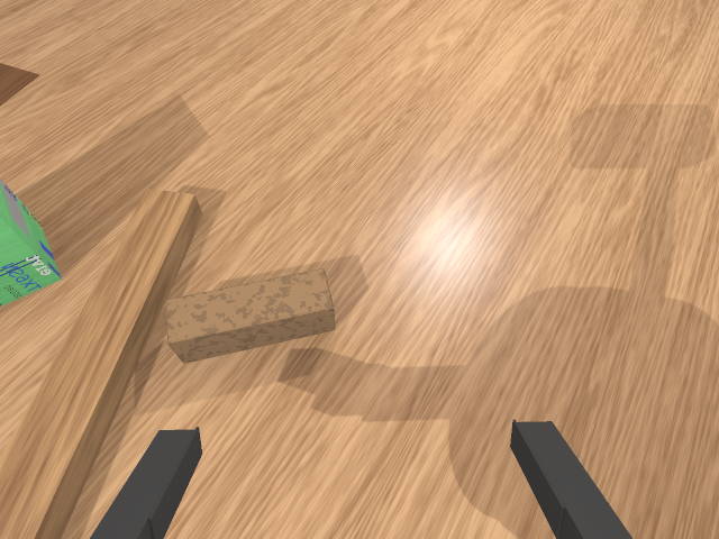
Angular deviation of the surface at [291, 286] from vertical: 90°
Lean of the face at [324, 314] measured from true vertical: 2°
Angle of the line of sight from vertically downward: 33°
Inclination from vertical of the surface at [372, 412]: 90°
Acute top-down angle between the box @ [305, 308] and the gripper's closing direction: 13°
